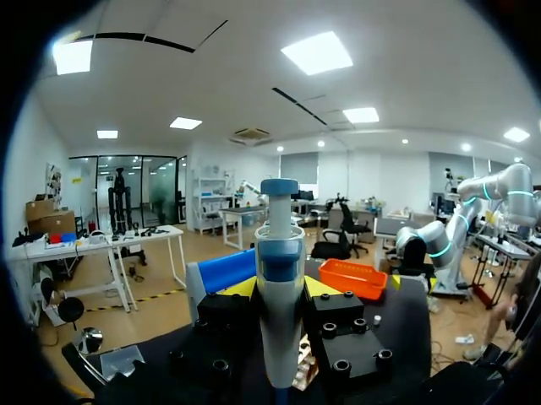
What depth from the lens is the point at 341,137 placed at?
3.991 m

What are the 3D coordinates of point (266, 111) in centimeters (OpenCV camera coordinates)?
(-22.8, -183.7, 295.4)

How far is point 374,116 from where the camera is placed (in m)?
2.619

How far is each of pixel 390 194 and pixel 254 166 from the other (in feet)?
14.758

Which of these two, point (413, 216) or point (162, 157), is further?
point (162, 157)

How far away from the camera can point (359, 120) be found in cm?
289.3

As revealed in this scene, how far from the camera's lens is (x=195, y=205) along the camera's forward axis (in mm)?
4642

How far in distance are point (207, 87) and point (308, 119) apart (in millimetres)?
2104

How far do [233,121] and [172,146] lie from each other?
9.526ft

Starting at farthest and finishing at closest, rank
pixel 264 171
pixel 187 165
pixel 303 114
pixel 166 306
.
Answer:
pixel 264 171 > pixel 187 165 > pixel 303 114 > pixel 166 306

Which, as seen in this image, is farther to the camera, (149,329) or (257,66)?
(257,66)

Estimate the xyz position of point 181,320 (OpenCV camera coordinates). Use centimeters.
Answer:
(-91.4, 102.5, 126.8)

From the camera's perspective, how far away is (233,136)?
14.599ft

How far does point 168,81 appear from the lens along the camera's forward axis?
157.9 centimetres

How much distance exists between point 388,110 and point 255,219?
445.2 centimetres

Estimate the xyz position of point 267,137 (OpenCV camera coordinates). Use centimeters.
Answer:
(-31.7, -202.4, 467.6)

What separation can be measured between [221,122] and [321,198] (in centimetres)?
383.7

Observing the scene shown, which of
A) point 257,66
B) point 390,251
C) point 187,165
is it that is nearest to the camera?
point 257,66

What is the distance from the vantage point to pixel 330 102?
2.459m

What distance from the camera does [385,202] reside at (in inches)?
171.48

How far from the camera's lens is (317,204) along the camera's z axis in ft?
19.104

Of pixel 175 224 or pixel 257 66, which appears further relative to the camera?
pixel 175 224

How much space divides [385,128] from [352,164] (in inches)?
80.08
